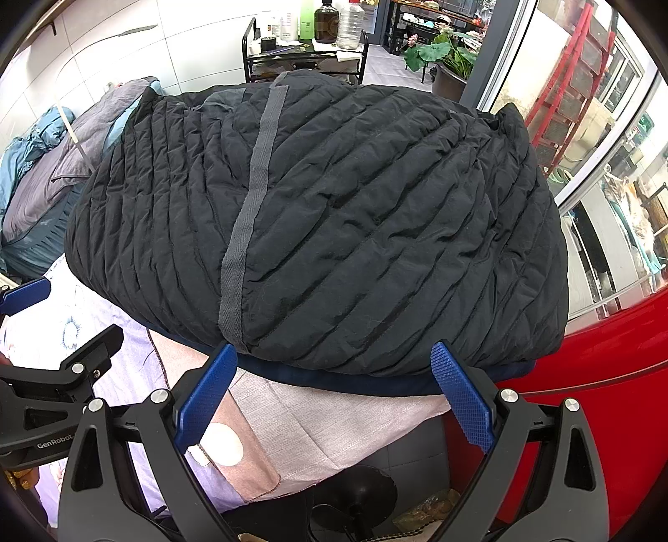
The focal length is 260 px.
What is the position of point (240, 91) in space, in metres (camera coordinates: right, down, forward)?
(-0.103, -0.201, 0.225)

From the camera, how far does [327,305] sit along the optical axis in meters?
0.153

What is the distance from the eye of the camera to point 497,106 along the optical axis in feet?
3.598

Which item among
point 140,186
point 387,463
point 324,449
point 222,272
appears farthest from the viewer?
point 387,463

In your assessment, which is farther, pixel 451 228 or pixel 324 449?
pixel 324 449

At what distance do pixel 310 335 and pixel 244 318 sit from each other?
4.3cm

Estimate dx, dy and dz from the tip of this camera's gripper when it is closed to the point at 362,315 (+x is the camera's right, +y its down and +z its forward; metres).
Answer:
(0.017, -0.010, 0.025)

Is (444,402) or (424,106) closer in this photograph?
(424,106)

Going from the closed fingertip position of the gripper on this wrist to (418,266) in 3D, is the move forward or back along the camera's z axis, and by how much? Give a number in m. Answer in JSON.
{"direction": "forward", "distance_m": 0.029}

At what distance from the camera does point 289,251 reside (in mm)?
152

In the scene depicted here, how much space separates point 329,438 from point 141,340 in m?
0.353

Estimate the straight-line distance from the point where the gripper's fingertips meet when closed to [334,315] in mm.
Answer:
26

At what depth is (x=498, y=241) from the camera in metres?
0.178

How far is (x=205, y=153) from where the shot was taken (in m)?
0.195

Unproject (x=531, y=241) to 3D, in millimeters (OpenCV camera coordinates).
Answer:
(158, -24, 159)

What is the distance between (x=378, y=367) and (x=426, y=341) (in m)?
0.036

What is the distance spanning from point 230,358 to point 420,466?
3.872ft

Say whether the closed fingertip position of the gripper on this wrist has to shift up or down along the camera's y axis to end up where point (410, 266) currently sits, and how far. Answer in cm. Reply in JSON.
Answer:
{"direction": "up", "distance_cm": 4.0}

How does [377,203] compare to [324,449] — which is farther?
[324,449]

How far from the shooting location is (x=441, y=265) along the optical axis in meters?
0.162

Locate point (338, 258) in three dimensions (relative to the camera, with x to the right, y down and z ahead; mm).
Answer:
(4, -8, 157)

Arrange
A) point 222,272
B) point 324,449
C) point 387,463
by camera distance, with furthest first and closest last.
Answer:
point 387,463 → point 324,449 → point 222,272

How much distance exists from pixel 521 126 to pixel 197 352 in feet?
1.651

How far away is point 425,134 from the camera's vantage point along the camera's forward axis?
16.9 centimetres

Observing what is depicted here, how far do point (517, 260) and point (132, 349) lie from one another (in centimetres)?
55.7

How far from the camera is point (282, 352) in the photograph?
0.157 m

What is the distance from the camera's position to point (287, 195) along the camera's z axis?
0.158 metres
